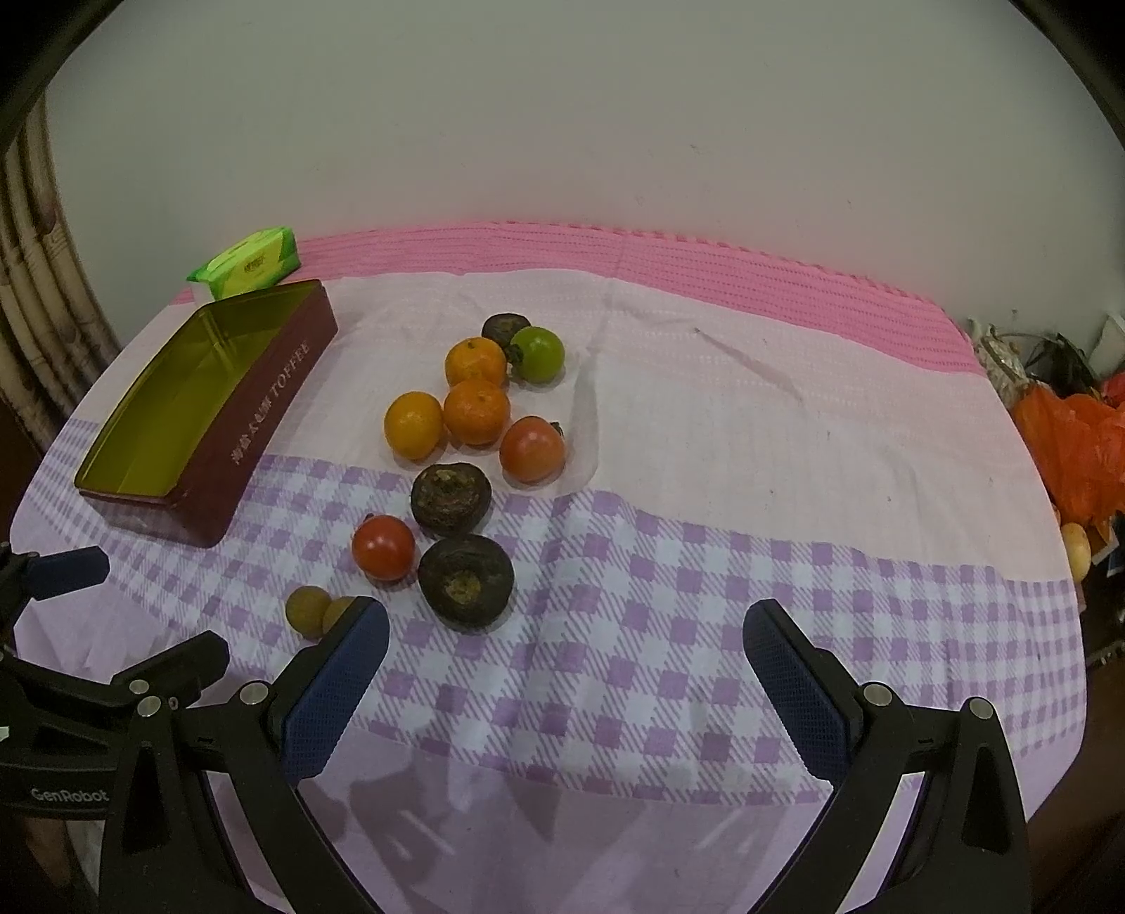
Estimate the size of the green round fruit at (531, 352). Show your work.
Real span ≈ 3.6 cm
Edge pixels: (511, 344), (562, 365)
Span in pixels = √((562 − 511)² + (365 − 344)²) = 55 px
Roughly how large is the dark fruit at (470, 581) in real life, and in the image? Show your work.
Real span ≈ 4.1 cm
Edge pixels: (433, 545), (501, 612)
Span in pixels = √((501 − 433)² + (612 − 545)²) = 95 px
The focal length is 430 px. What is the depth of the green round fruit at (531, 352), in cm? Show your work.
Distance from the camera = focal length × real span ÷ span in pixels = 430 × 3.6 ÷ 55 = 28.1 cm
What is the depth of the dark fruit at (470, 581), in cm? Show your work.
Distance from the camera = focal length × real span ÷ span in pixels = 430 × 4.1 ÷ 95 = 18.6 cm
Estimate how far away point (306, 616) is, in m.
0.169
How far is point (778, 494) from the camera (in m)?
0.238
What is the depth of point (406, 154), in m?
0.408
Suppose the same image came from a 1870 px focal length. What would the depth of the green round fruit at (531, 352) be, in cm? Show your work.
Distance from the camera = focal length × real span ÷ span in pixels = 1870 × 3.6 ÷ 55 = 122.4 cm
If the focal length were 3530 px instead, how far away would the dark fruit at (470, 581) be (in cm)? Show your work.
Distance from the camera = focal length × real span ÷ span in pixels = 3530 × 4.1 ÷ 95 = 152.3 cm
